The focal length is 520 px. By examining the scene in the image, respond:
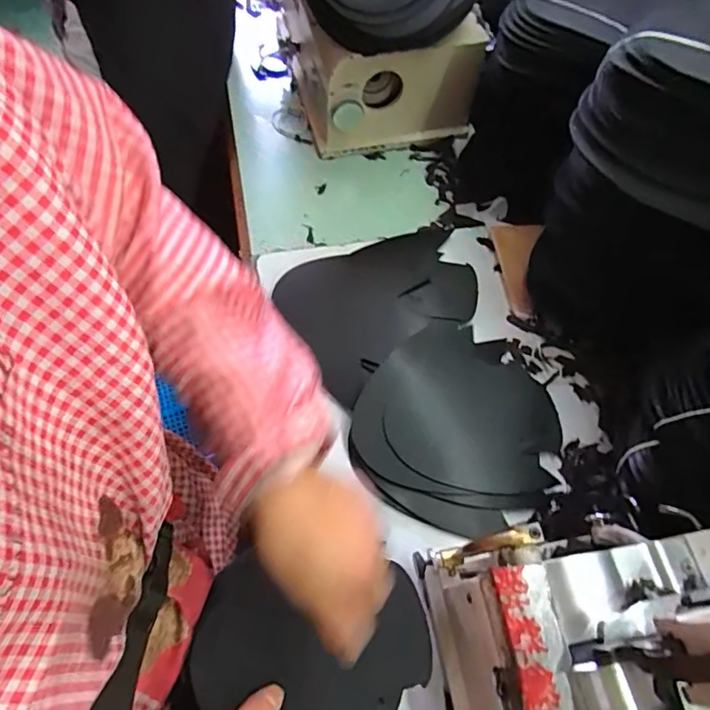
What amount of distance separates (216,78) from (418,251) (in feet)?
1.29

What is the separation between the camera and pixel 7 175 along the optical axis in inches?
8.56

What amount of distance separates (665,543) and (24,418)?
42.9cm

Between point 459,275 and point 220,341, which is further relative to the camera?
point 459,275

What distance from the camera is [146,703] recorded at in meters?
0.37

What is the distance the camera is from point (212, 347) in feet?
1.11

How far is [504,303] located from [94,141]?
0.50m

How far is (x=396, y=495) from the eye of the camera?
53.0 centimetres

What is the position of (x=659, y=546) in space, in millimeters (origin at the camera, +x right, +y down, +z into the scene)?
(226, 142, 387)

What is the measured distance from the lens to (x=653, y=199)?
45.3 cm

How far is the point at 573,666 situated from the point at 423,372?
12.72 inches

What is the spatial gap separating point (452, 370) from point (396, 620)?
27.7cm

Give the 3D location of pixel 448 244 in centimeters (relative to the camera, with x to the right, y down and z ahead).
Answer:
(12.4, -14.6, 69.3)

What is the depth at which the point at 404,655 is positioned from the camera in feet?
1.37

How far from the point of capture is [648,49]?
0.43 meters

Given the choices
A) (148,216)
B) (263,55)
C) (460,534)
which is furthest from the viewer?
(263,55)

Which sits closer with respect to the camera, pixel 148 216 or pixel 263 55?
pixel 148 216

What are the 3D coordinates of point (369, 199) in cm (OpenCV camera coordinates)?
(2.0, -22.0, 73.9)

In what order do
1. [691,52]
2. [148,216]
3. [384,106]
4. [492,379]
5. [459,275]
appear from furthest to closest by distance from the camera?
[384,106] > [459,275] > [492,379] > [691,52] > [148,216]

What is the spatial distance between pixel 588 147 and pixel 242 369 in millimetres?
373

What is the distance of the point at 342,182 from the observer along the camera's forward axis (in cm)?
74.8

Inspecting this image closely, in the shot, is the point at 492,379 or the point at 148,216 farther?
the point at 492,379

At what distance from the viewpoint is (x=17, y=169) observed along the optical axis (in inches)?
8.63
